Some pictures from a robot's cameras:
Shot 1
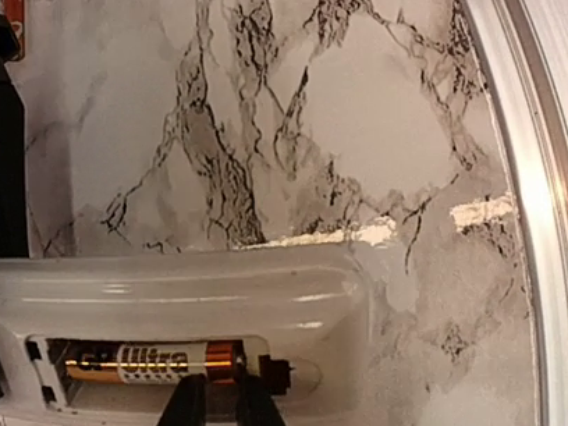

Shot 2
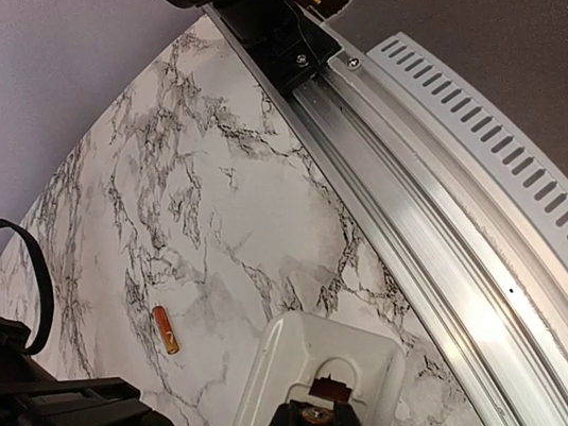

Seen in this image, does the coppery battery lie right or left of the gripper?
left
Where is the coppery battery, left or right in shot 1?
left
